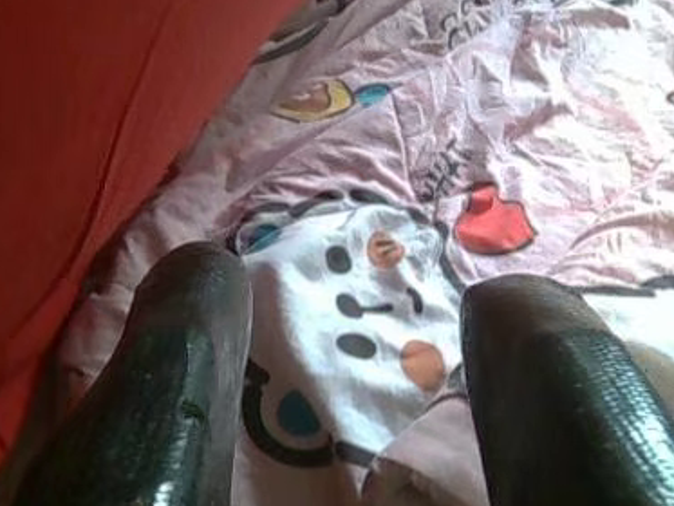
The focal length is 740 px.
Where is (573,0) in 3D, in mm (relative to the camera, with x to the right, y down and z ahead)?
(216, -232, 679)

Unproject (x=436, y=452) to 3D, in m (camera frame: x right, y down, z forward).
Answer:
(0.044, 0.090, 0.332)

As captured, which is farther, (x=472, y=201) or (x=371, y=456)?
(x=472, y=201)

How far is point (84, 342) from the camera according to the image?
434mm

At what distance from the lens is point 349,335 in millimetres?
405

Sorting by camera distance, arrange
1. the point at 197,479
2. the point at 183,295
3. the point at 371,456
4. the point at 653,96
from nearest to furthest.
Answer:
1. the point at 197,479
2. the point at 183,295
3. the point at 371,456
4. the point at 653,96

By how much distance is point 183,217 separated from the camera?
19.46 inches

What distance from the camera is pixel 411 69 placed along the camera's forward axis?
1.983 ft

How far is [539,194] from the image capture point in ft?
1.713

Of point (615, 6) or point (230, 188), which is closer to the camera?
point (230, 188)

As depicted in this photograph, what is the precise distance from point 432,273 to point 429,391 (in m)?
0.088

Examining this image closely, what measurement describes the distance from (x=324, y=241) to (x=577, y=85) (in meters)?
0.296

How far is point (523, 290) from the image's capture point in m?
0.094

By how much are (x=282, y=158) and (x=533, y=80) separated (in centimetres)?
22.0

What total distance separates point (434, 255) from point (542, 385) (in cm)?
39.4

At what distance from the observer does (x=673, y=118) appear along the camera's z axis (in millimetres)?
602

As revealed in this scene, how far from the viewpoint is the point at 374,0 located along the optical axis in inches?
26.98

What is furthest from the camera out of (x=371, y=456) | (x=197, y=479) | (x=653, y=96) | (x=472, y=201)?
(x=653, y=96)

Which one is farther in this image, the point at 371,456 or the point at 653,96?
the point at 653,96

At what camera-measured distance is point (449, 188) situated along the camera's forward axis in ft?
1.673

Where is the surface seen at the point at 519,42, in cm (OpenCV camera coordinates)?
(15.3, -17.8, 62.3)

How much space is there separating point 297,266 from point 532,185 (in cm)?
19.9

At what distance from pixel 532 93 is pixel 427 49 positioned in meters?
0.100
